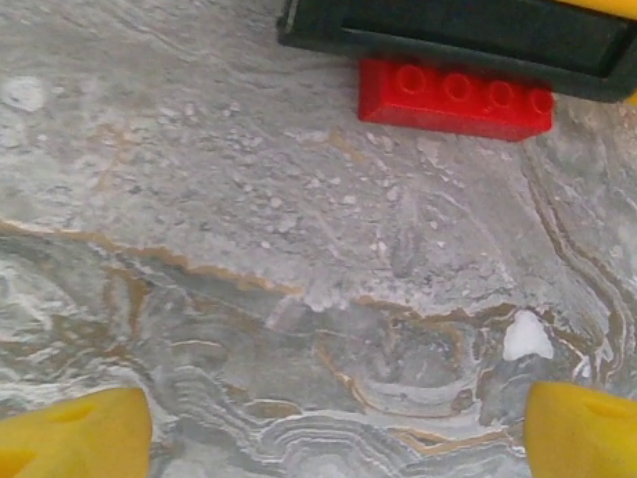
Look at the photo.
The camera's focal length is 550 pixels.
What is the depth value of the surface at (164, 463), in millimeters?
About 156 millimeters.
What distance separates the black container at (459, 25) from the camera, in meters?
About 0.151 meters.
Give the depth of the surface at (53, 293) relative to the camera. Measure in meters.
It's about 0.149 meters away.
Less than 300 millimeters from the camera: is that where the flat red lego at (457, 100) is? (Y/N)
Y
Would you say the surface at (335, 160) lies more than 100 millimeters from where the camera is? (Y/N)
Y
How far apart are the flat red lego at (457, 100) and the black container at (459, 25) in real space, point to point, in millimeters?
About 25 millimeters.
